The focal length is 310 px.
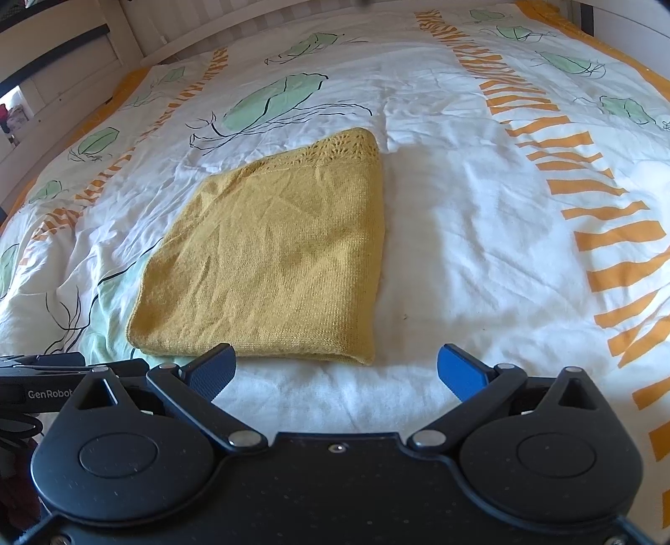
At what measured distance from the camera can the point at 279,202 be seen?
0.784 feet

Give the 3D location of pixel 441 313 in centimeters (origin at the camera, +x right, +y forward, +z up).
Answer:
(6.1, 17.9, -2.3)

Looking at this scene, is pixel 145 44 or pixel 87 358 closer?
pixel 87 358

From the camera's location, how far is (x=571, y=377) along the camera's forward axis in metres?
0.069

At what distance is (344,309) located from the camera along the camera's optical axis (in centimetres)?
16.7

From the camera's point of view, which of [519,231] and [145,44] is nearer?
[519,231]

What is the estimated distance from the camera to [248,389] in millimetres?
180

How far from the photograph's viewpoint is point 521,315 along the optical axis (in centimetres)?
16.4

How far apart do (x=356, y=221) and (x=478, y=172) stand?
5.23 inches

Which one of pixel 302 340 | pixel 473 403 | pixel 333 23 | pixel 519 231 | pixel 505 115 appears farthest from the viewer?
pixel 333 23

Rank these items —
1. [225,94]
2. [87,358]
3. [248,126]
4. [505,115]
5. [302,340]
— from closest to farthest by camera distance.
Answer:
[302,340], [87,358], [505,115], [248,126], [225,94]

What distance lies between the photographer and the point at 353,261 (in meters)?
0.189

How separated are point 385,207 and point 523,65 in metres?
0.494

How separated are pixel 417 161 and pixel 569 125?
0.195 meters

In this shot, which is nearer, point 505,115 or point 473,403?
point 473,403

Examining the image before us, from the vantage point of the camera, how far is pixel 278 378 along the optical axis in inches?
7.07

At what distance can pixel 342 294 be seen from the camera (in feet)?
0.571

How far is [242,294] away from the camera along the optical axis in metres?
0.203

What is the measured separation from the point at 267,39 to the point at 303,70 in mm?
570

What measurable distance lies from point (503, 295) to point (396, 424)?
0.100 meters

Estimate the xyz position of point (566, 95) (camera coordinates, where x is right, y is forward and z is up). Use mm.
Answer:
(343, 317, 269)

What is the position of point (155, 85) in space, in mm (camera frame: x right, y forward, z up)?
(-760, 950, 781)

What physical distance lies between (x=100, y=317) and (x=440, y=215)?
0.363 m
